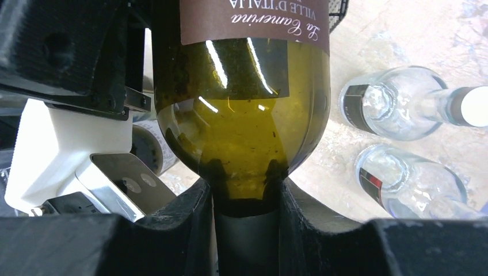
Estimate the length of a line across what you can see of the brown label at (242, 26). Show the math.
Real span ~ 5.7 cm
Edges: (180, 26), (328, 26)
Span in pixels = 328 - 180 = 148 px
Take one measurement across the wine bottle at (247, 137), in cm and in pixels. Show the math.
Real span ~ 6.7 cm
Edges: (164, 137), (320, 137)
Span in pixels = 320 - 164 = 156 px
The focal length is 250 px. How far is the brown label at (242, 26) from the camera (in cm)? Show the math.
Depth = focal length * real span / span in pixels = 250 * 5.7 / 148 = 9.6 cm
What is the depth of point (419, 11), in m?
0.402
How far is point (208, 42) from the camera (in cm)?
8.5
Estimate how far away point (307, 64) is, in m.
0.093
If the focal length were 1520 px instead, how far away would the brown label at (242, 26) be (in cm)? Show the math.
Depth = focal length * real span / span in pixels = 1520 * 5.7 / 148 = 58.5 cm
